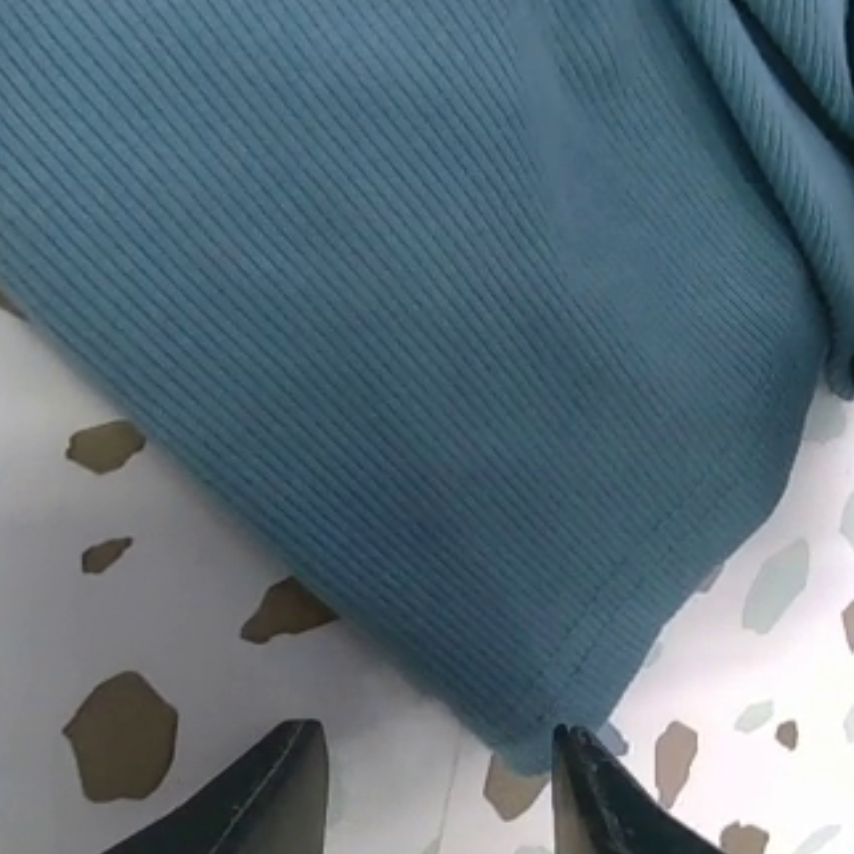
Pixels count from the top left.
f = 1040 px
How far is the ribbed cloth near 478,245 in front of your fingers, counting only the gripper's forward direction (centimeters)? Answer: 3.8 centimeters
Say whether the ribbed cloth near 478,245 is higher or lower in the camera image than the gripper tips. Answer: higher
